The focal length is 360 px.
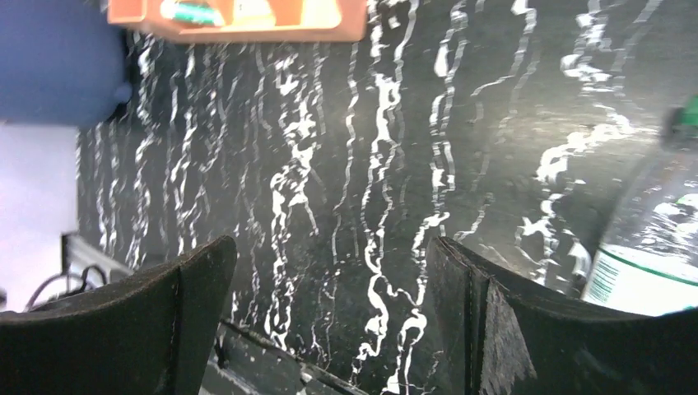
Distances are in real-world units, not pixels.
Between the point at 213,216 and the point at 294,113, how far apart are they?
197mm

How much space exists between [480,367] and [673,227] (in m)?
0.23

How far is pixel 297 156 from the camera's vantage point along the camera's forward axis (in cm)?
40.8

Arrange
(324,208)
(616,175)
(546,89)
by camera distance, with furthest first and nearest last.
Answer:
(324,208), (546,89), (616,175)

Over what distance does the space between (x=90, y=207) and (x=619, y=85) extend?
0.85 meters

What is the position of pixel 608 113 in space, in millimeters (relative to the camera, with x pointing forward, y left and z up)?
(249, -183, 62)

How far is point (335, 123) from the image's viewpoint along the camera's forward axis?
0.38m

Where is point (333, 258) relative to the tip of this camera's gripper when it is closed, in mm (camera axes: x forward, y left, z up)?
(239, 9, -45)

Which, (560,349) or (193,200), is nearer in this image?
(560,349)

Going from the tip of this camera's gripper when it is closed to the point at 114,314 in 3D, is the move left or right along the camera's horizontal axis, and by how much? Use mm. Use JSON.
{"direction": "left", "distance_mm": 39}

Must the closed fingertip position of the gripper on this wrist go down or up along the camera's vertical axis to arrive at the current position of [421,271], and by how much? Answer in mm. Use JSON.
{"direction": "down", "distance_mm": 48}

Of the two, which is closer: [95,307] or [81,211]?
[95,307]

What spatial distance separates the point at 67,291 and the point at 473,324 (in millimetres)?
1002

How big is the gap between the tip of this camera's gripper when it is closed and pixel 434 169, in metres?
0.20

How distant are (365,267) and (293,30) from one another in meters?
0.25

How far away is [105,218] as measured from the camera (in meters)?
0.68

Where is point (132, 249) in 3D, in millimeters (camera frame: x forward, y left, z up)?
(628, 384, -86)

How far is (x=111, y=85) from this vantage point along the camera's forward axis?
56.1cm

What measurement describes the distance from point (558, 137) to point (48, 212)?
3.070 feet

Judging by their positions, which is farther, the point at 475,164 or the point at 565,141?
the point at 475,164

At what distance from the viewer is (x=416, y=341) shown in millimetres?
342

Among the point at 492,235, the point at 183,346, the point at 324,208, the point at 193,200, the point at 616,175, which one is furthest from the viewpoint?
the point at 193,200

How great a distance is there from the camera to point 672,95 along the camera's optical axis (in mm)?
231

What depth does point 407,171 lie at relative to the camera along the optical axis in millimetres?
336

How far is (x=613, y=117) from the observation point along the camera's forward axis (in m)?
0.25

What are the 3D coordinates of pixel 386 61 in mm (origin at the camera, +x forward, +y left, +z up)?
(340, -35, 134)

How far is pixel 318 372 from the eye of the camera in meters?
0.41
